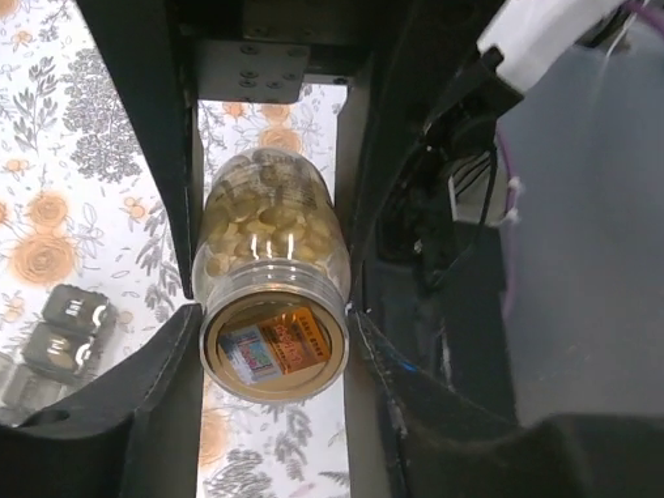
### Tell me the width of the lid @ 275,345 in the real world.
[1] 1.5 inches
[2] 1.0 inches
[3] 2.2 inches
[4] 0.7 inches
1

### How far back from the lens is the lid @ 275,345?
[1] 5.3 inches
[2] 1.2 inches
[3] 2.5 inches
1

